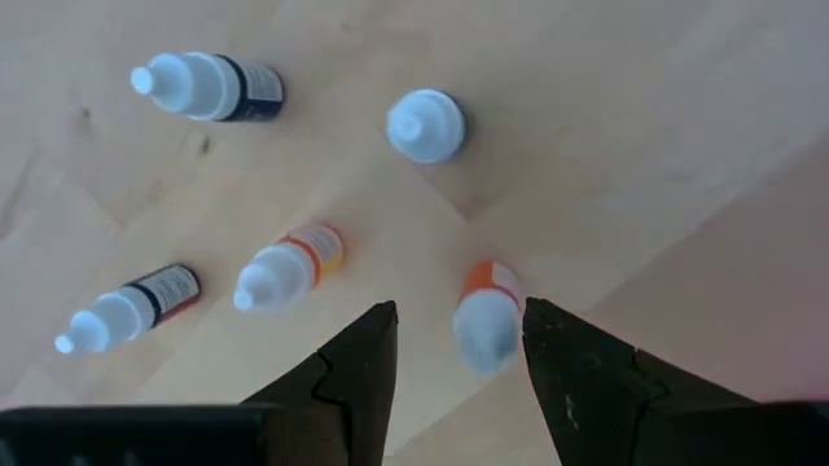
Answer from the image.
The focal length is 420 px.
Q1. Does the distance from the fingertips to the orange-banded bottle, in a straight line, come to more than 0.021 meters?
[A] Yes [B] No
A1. B

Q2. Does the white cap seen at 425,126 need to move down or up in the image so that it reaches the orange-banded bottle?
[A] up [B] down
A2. B

